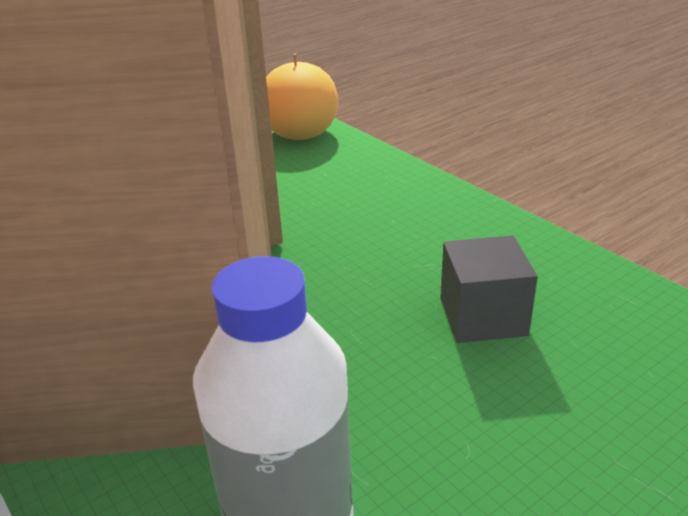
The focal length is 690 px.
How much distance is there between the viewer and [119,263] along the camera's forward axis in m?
0.273

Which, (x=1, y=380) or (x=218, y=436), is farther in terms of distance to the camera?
(x=1, y=380)

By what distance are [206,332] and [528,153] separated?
6.141 ft

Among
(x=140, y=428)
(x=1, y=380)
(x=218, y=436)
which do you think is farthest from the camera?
(x=140, y=428)

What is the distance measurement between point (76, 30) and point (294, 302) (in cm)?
11.3

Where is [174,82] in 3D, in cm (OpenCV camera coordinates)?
(-5.8, -6.0, 23.5)

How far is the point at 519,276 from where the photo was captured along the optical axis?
0.368 meters

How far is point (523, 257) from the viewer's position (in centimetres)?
38.3

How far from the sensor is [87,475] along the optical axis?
12.66 inches

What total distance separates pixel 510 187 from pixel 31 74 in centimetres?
173.1

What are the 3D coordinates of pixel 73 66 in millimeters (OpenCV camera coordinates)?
(-90, -64, 229)

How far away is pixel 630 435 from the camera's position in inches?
12.96

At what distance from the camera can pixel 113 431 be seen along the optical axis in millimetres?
324

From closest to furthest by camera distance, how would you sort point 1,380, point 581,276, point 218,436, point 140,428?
point 218,436 → point 1,380 → point 140,428 → point 581,276

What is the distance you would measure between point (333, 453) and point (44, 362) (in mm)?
137

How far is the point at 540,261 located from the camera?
45.2 cm

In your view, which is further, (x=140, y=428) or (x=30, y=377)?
(x=140, y=428)

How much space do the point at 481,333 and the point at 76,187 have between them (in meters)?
0.230

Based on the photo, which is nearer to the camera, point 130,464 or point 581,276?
point 130,464

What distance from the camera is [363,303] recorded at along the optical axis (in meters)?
0.423

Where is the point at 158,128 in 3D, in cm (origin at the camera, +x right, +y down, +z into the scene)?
(-6.5, -4.6, 24.4)

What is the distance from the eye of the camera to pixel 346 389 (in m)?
0.247

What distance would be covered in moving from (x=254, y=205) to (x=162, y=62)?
0.383 ft
